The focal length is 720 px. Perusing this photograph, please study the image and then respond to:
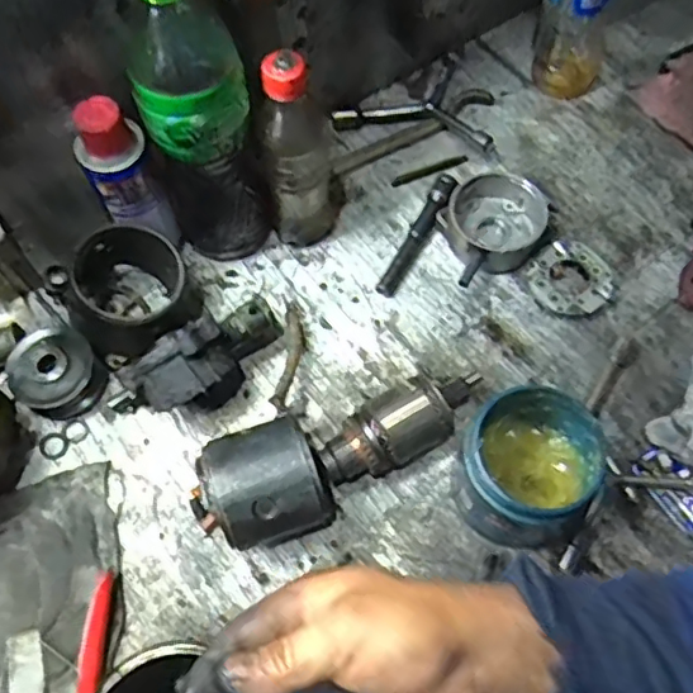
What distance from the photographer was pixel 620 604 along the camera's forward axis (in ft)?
1.165

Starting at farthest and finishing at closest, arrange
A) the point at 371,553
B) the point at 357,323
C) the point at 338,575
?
the point at 357,323
the point at 371,553
the point at 338,575

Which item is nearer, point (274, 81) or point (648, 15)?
point (274, 81)

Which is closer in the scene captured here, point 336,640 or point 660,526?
point 336,640

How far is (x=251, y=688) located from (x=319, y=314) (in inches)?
13.91

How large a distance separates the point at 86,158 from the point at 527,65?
17.73 inches

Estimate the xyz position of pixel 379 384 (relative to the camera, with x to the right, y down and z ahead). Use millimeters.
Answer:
(27, 31, 595)

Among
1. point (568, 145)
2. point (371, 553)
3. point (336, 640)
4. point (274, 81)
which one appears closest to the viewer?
point (336, 640)

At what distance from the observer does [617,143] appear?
2.248ft

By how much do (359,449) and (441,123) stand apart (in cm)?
34.1

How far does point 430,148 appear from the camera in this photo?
69.7 centimetres

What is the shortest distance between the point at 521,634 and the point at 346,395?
0.915ft

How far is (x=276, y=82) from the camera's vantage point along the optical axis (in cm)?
48.5

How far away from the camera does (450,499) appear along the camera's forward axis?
1.807 feet

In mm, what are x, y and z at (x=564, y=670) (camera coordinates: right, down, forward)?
(101, 151, 338)

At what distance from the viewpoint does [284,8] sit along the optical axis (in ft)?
1.853

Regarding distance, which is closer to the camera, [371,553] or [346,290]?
[371,553]

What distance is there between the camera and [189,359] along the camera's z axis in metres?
0.528

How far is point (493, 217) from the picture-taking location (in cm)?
65.5

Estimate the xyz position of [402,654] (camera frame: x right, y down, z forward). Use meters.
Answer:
(0.024, 0.133, 0.313)

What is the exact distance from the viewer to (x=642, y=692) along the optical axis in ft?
1.110

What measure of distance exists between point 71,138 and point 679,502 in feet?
1.728

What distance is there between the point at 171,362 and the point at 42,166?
0.181 meters
